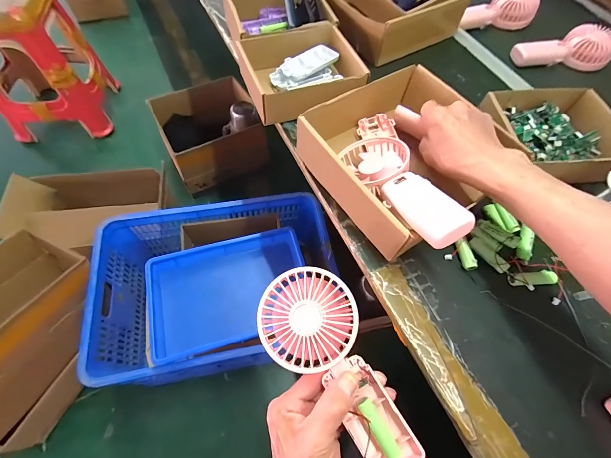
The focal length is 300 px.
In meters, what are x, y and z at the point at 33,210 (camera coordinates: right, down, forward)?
(-0.760, -0.052, 0.840)

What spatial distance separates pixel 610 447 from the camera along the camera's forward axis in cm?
28.1

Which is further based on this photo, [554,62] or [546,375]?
[554,62]

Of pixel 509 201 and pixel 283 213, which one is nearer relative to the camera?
pixel 509 201

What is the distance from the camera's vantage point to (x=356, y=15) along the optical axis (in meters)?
0.49

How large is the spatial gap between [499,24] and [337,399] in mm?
765

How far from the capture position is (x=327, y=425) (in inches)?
9.03

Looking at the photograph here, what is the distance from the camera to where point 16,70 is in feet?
3.90

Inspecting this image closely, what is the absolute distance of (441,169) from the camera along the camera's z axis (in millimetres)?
343

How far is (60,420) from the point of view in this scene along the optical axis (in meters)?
0.81

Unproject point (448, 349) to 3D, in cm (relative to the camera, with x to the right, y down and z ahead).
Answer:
(14.8, 12.5, 31.3)

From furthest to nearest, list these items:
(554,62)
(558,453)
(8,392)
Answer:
1. (8,392)
2. (554,62)
3. (558,453)

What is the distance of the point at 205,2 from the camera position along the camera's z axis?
23.30 inches

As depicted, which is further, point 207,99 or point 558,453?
point 207,99

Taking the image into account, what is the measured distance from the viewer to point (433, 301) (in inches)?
13.23

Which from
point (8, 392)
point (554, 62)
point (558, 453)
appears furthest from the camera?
point (8, 392)

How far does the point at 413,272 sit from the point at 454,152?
0.14 metres

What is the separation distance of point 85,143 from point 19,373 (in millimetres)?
957

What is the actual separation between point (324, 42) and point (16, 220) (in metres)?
0.89

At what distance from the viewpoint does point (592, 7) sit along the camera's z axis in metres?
0.65

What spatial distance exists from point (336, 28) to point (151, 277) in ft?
2.07

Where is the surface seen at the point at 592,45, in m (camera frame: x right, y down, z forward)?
(0.513, -0.328, 0.537)

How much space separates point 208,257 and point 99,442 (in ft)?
1.91
